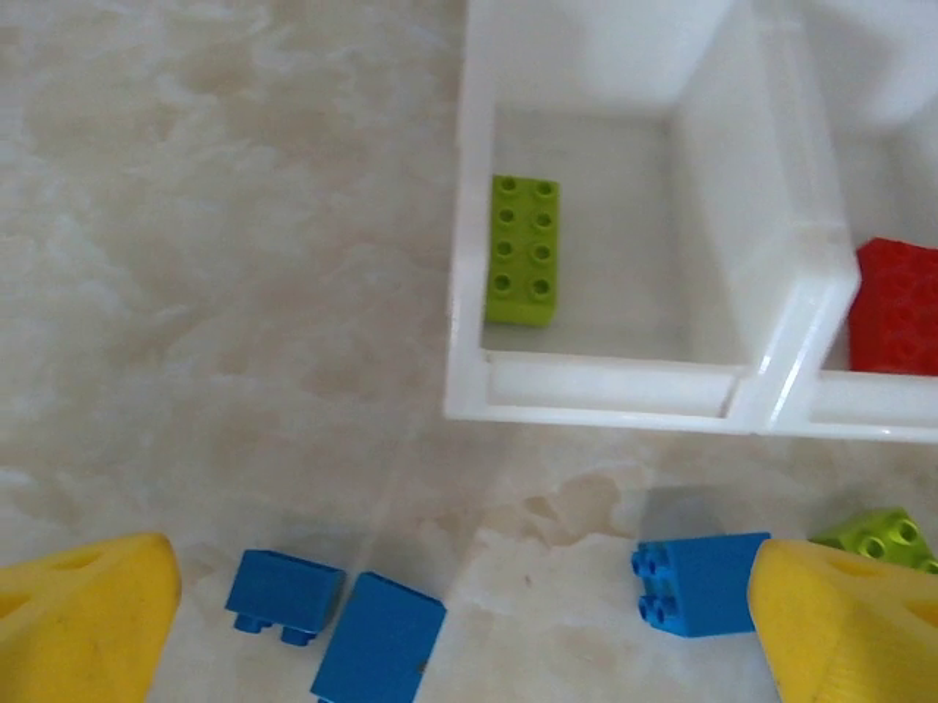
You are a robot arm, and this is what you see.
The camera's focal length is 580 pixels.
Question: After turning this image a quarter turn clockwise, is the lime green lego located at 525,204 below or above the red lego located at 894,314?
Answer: above

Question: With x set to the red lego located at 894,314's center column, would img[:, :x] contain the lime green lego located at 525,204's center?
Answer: yes

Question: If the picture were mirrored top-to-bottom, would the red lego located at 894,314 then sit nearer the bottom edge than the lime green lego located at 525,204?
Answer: no

